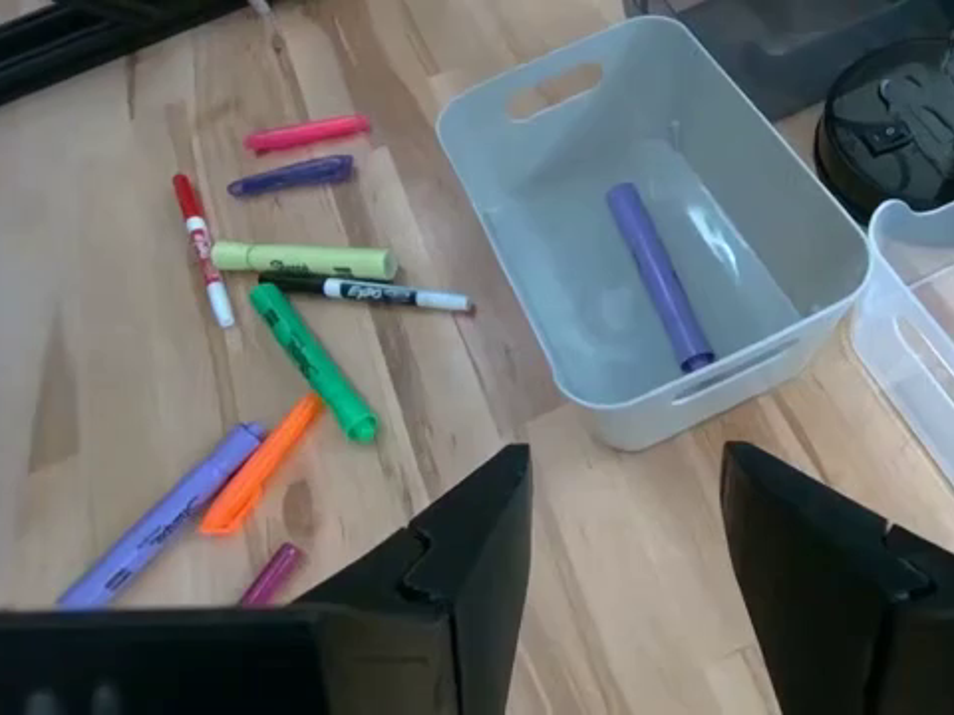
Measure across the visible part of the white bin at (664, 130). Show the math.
Actual size ≈ 16.4 cm
Edge pixels: (514, 289), (793, 155)
Apparent size = sqrt((793 - 514)^2 + (289 - 155)^2) = 310 px
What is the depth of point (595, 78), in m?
0.399
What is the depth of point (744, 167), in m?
0.321
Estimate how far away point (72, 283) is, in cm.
42.5
